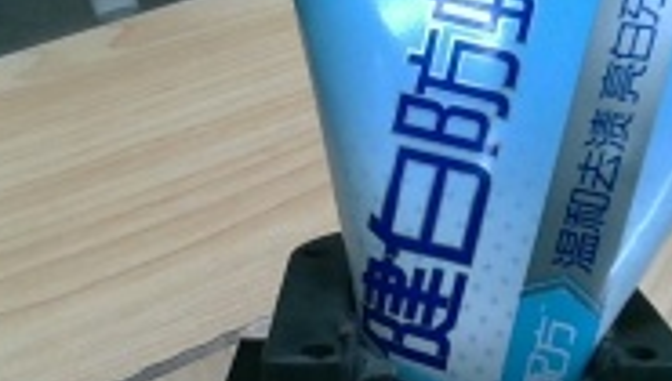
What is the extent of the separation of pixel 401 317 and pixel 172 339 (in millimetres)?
183

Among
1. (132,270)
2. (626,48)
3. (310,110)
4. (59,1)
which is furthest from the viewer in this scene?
(59,1)

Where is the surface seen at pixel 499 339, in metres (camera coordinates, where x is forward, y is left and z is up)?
(0.080, -0.017, -0.015)

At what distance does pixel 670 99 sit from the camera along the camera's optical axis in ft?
0.243

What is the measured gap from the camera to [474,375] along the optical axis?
8.1 cm

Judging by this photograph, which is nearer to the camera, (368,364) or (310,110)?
(368,364)

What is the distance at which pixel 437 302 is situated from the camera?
80mm

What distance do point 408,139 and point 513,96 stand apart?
1.1 centimetres

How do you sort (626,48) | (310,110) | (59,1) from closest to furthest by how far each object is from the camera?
1. (626,48)
2. (310,110)
3. (59,1)

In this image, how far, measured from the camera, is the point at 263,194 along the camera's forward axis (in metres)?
0.289

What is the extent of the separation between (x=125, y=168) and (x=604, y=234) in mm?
243

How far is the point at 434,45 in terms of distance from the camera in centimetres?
7.7

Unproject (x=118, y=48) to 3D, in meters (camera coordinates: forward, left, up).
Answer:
(0.337, 0.090, 0.058)

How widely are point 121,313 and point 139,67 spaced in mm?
117

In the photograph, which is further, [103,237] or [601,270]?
[103,237]

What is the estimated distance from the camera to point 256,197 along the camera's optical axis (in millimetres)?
287

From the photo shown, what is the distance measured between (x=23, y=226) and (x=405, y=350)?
0.230 metres

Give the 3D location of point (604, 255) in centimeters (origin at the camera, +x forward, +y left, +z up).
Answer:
(7.7, -2.7, -0.7)

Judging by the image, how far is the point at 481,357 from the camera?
3.17 inches

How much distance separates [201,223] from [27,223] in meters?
0.061

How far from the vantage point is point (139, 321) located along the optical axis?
25.6 cm

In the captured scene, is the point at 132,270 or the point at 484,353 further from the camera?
the point at 132,270

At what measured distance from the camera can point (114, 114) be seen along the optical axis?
31.4 centimetres
